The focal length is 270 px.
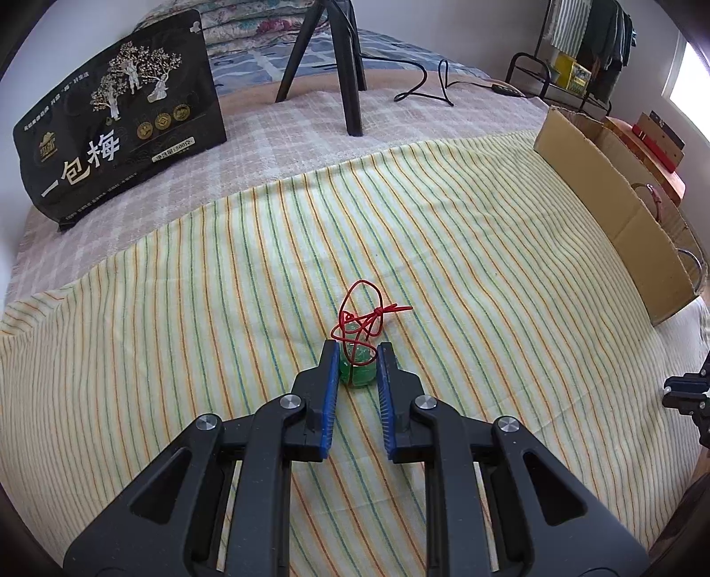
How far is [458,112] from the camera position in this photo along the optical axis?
28.9 cm

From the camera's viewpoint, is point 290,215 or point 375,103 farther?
point 375,103

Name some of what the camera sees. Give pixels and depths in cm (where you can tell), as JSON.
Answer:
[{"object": "thin black cable", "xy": [424, 77]}, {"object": "pale checked blanket", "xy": [276, 119], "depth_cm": 24.9}, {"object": "green translucent pendant", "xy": [356, 371], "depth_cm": 11.7}]

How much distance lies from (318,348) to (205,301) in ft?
0.224

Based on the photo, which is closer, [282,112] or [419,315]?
[419,315]

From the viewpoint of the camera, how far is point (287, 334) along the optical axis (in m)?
0.128

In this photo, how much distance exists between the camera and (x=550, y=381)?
0.385 ft

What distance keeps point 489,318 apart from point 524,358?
3.1cm

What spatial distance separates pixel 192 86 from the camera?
0.169 metres

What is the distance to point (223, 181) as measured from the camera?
18.8 cm

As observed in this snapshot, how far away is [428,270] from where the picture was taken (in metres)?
0.151

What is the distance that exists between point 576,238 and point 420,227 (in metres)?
0.149

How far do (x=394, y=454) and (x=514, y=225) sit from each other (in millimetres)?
181

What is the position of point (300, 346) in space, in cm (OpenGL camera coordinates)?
(-2.6, -3.2, -12.5)

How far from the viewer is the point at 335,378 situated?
0.308 feet

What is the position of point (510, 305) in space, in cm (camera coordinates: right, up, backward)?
(9.0, -1.5, -14.2)

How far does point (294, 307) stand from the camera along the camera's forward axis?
13.6cm

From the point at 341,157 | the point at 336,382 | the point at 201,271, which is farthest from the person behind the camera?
the point at 341,157
